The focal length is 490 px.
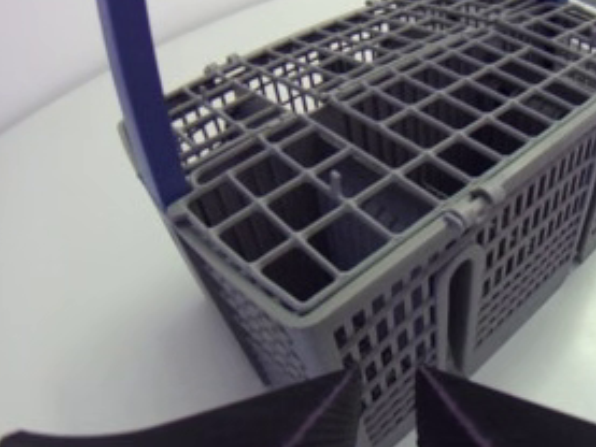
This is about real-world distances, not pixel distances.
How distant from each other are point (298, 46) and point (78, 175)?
295 millimetres

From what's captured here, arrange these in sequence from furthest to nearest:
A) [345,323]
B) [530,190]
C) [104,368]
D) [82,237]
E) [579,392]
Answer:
[82,237], [104,368], [579,392], [530,190], [345,323]

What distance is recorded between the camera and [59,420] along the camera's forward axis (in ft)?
0.788

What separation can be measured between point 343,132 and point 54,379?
0.751ft

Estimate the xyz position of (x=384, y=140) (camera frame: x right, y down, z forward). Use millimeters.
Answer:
(28, -27, 156)

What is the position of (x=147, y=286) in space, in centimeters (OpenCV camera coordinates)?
(-9.7, 3.9, 30.0)

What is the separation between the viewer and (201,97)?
0.636ft

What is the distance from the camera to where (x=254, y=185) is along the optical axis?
0.154 meters

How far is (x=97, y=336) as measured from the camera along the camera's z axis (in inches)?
11.00

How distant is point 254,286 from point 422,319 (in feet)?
0.183

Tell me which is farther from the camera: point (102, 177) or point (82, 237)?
point (102, 177)

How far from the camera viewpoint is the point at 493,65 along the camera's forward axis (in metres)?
0.172

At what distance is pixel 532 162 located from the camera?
0.437ft

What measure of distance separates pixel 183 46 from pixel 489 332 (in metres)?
0.555

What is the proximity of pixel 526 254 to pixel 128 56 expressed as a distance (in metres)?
0.154

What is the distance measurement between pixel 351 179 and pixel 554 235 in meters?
0.097

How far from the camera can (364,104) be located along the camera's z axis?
169 millimetres

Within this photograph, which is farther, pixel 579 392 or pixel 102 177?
pixel 102 177

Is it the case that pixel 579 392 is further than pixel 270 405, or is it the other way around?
pixel 579 392

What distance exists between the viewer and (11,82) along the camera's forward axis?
557 mm

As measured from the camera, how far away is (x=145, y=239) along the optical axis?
13.17 inches

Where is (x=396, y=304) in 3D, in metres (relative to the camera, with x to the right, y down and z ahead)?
(0.027, 0.022, 0.131)

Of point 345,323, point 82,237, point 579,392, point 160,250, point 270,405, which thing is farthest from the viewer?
point 82,237
